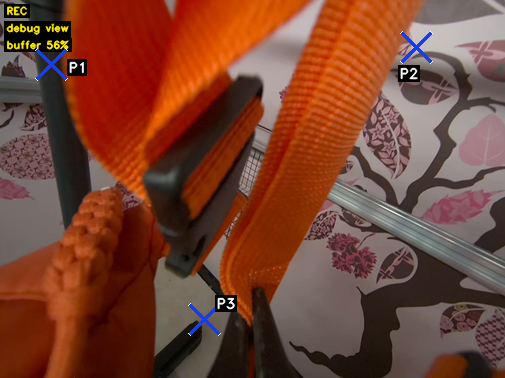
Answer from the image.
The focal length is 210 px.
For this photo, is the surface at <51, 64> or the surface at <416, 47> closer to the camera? the surface at <51, 64>
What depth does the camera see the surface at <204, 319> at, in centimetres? 54.3 cm
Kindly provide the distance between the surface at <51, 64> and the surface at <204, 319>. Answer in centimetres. 56.0 cm
